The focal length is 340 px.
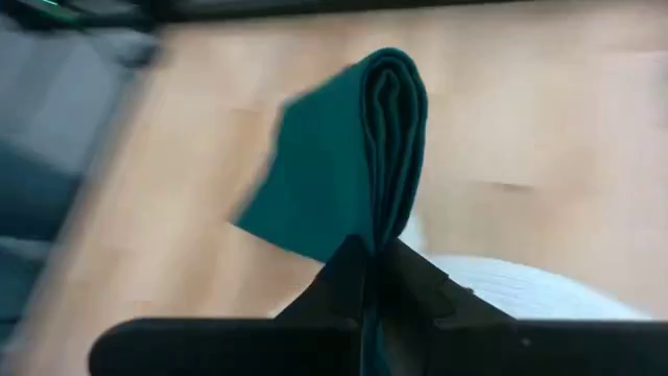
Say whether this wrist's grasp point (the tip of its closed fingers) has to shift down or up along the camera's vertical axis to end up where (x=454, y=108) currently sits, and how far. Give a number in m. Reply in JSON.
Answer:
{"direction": "up", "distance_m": 0.086}

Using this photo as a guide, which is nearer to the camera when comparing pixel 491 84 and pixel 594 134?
pixel 594 134

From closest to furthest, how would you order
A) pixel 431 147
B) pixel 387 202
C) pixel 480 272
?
pixel 387 202
pixel 480 272
pixel 431 147

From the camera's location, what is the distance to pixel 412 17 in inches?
12.68

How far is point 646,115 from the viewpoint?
0.237 metres

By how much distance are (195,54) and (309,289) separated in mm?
395

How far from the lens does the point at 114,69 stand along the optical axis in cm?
41.6

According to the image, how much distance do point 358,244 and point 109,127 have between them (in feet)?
1.306

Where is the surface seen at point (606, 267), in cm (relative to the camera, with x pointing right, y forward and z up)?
(17.1, 21.1, -4.9)

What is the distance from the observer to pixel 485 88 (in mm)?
277

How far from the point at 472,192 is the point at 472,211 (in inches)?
0.57

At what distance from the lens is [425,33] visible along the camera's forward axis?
31.1 centimetres

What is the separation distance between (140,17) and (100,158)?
7.16 inches

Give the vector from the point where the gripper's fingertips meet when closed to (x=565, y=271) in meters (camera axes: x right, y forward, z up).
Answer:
(0.138, 0.107, -0.034)

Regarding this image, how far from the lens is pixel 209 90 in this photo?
359 mm

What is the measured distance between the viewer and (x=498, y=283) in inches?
8.69

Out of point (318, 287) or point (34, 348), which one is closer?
point (318, 287)

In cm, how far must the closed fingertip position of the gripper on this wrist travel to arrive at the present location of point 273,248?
18.0

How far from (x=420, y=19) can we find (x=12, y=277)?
0.470 meters

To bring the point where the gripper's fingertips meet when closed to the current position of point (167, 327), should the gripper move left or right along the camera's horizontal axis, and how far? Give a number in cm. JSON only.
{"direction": "left", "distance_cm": 2.7}

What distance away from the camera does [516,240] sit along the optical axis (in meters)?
0.231

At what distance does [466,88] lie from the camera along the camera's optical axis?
0.282m

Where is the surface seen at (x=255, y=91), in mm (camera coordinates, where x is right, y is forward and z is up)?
(-81, 341, 100)

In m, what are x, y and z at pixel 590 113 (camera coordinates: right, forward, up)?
(0.188, 0.248, 0.057)

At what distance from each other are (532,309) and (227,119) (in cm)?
30.3

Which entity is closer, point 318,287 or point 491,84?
point 318,287

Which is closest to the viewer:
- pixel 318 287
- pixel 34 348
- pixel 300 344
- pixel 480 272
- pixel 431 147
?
pixel 300 344
